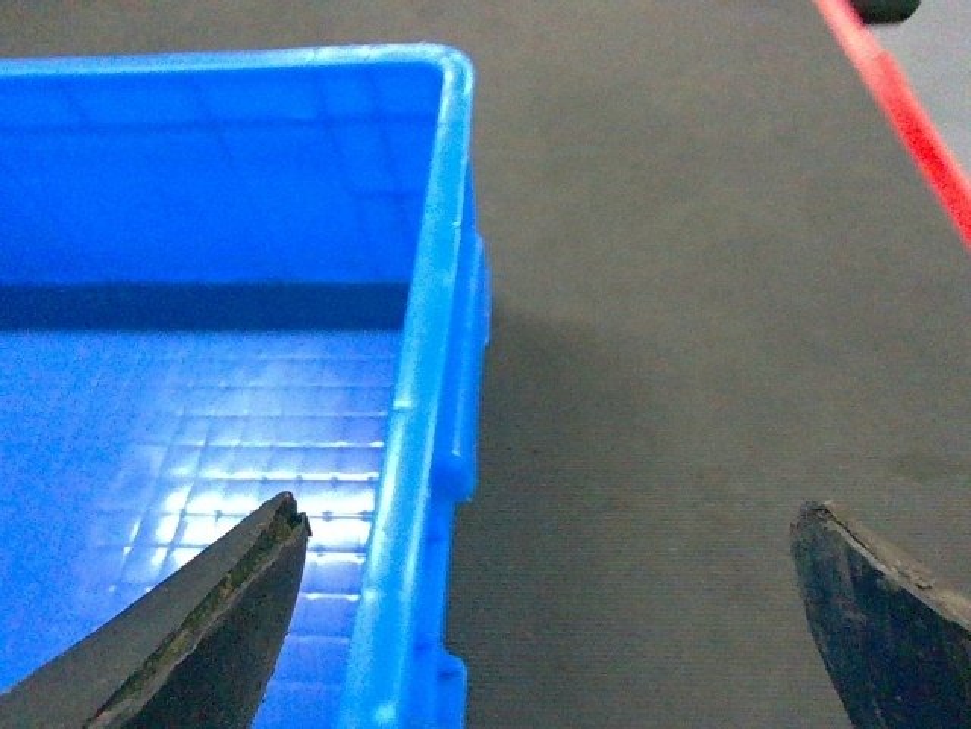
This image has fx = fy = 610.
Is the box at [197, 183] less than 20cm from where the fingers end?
no

